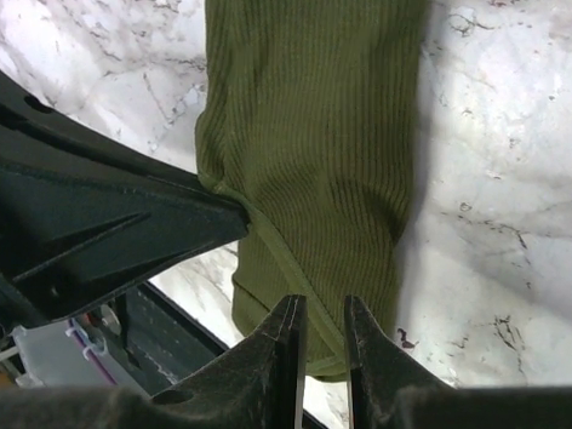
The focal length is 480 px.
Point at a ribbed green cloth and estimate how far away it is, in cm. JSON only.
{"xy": [307, 127], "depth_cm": 16.1}
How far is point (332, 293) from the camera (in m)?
0.184
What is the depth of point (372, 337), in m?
0.102
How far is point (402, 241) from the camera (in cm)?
17.9
